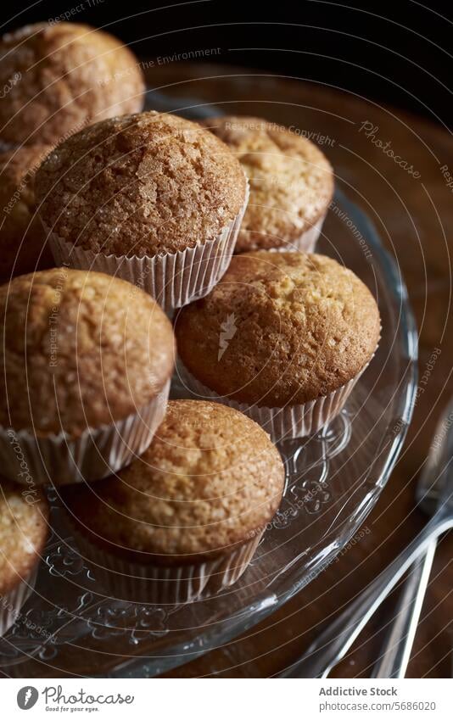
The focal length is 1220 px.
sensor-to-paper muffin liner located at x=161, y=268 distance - 388 millimeters
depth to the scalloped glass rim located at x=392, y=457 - 415 millimeters
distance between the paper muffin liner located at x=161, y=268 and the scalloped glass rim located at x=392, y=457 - 102 millimeters
